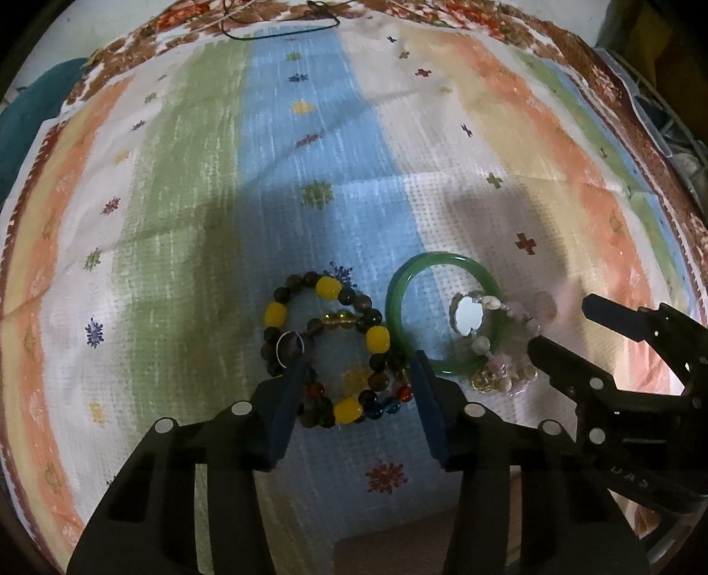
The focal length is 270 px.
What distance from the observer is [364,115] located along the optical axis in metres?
0.194

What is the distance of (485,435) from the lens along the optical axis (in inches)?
2.47

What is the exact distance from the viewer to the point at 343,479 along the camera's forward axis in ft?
0.400

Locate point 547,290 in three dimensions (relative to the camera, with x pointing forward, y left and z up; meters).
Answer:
(0.163, -0.137, 0.001)

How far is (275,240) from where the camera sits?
159 millimetres

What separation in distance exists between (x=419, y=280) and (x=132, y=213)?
0.734ft

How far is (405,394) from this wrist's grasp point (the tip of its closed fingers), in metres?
0.033

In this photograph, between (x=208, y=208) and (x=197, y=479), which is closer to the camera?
(x=197, y=479)

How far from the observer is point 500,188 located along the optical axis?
186 millimetres

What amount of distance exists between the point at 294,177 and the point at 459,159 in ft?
0.419

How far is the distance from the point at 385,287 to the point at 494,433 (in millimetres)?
105

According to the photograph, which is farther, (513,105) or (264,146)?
(513,105)

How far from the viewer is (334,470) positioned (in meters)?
0.123

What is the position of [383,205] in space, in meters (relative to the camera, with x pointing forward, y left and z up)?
(0.170, -0.016, 0.056)

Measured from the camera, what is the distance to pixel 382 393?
5.49 inches

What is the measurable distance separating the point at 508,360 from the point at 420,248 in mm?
89

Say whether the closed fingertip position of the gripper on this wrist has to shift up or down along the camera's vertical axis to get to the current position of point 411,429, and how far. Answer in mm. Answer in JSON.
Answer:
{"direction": "down", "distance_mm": 41}

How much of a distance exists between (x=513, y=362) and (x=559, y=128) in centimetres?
33.7

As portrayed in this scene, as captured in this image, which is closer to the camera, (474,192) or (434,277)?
(434,277)

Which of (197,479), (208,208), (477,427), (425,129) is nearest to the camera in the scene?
(477,427)

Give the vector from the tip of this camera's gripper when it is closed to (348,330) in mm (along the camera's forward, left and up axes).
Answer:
(18, 6, 14)

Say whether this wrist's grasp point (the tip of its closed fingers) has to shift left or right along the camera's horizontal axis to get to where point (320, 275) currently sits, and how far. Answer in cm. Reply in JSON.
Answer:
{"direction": "left", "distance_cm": 2.2}

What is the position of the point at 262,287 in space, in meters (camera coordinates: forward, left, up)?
(0.150, 0.056, 0.003)

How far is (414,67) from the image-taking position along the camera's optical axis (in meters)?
0.238

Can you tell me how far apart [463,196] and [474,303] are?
81 millimetres

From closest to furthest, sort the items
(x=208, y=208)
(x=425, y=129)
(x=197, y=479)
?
(x=197, y=479) → (x=208, y=208) → (x=425, y=129)

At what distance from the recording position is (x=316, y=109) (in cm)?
19.9
